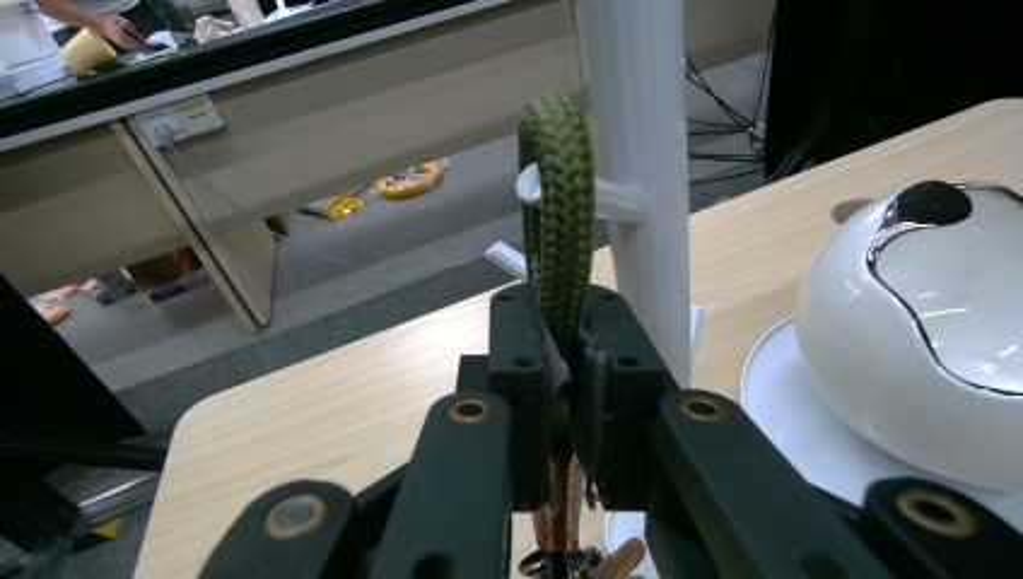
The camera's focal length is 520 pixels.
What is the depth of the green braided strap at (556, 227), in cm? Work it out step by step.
Physical size ≈ 4.1 cm
Endpoints: (556, 95), (556, 343)
Size in pixels = 343 − 95 = 248 px
Depth = focal length × physical size ÷ size in pixels = 520 × 4.1 ÷ 248 = 8.6 cm
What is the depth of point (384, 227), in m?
1.979
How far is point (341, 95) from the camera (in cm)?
136.3
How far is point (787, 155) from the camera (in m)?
1.374
